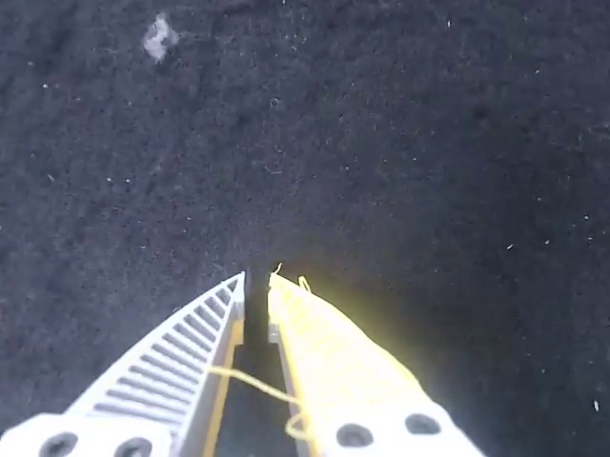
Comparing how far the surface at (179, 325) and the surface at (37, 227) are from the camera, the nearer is the surface at (179, 325).
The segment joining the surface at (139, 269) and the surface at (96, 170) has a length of 33 millimetres.
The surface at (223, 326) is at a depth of 105 millimetres.
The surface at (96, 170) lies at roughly 133 millimetres from the camera.
